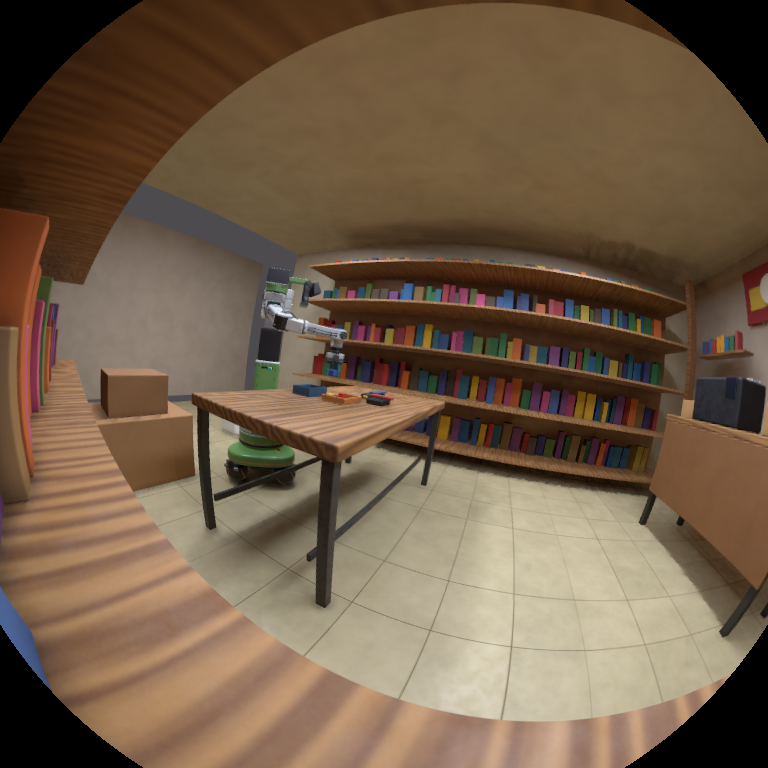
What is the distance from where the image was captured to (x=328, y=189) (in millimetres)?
2583

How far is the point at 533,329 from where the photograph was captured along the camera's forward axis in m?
3.117

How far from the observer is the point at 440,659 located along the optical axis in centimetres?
62.8

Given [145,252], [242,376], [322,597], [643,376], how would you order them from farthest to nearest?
[242,376], [145,252], [643,376], [322,597]

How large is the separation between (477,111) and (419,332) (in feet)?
8.576

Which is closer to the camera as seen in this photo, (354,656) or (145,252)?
(354,656)

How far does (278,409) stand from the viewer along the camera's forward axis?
3.645 feet

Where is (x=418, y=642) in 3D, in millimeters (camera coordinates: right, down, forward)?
(134, 1007, 719)

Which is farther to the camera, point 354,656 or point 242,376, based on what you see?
point 242,376

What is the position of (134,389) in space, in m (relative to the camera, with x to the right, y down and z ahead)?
(-1.625, 0.036, 1.254)

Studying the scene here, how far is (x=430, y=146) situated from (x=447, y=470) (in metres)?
3.194

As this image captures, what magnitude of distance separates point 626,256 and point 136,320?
7.436m

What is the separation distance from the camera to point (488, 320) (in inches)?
128.66

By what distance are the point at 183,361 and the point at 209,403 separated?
4.348 meters

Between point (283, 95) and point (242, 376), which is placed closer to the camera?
point (283, 95)

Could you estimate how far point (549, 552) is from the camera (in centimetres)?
130.6

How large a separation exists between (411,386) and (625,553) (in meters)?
2.979

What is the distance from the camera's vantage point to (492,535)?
5.108 ft

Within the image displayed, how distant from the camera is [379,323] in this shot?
3962 mm

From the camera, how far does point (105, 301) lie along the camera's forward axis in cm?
250.3

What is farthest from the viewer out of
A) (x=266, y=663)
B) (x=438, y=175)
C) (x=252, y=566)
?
(x=438, y=175)

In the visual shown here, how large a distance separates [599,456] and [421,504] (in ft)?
7.848

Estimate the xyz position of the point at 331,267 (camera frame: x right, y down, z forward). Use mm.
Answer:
(-742, -1647, 3576)
